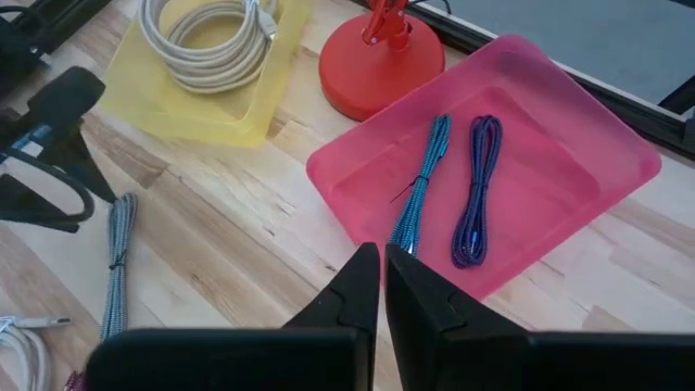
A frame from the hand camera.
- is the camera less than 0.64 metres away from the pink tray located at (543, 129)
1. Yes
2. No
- 1
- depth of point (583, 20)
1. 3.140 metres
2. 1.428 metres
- 2
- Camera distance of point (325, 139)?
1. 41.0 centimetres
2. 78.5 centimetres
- 1
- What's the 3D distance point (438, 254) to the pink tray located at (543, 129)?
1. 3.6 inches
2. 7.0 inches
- 2
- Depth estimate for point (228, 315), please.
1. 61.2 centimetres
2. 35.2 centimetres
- 2
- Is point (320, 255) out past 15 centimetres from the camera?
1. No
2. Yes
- 2
